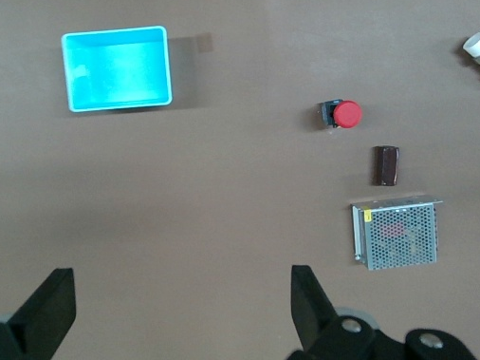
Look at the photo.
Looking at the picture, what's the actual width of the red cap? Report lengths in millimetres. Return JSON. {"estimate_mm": 41}
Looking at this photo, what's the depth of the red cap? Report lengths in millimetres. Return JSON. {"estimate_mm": 508}
